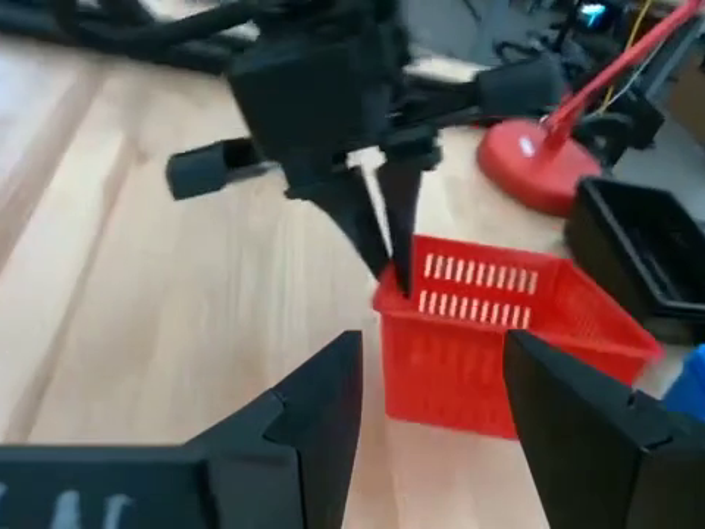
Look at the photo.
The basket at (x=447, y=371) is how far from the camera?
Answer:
22.1 cm.
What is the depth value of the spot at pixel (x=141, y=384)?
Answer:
27.4 cm.
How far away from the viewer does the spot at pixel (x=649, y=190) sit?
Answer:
43.7 cm.
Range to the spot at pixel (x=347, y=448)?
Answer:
8.6 cm.
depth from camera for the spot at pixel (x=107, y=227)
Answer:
34.4 cm.
